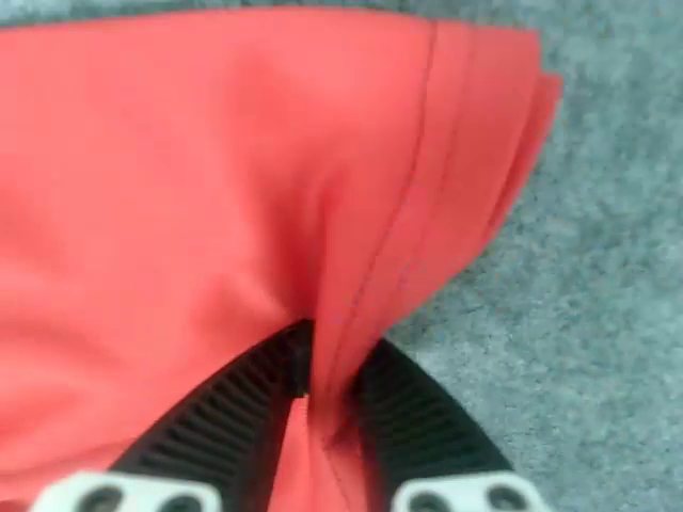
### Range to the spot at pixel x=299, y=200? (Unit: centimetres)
13.0 cm

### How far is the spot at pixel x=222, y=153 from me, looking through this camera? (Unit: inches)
5.0 in

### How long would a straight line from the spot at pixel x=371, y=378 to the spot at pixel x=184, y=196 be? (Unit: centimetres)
7.1 cm

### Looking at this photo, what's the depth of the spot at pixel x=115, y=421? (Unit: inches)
6.0 in

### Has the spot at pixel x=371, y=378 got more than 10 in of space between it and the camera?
no

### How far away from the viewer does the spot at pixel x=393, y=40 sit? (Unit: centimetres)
11.6 cm

